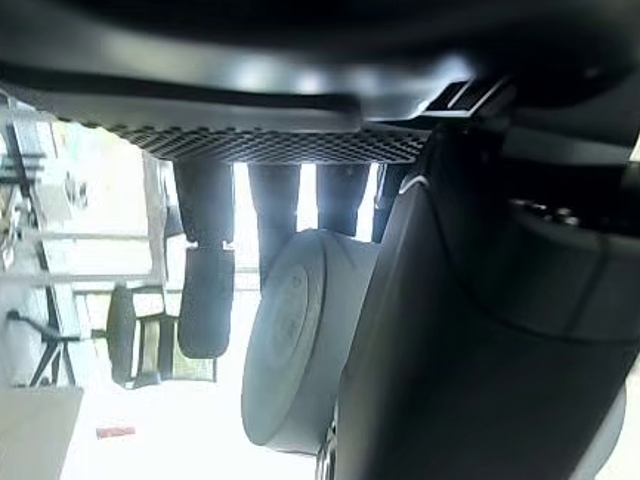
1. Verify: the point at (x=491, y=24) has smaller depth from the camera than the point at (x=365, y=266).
Yes
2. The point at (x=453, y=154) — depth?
5.8cm
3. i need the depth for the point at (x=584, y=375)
5.3cm
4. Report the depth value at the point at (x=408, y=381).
5.9cm
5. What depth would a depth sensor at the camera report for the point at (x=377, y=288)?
7.1cm
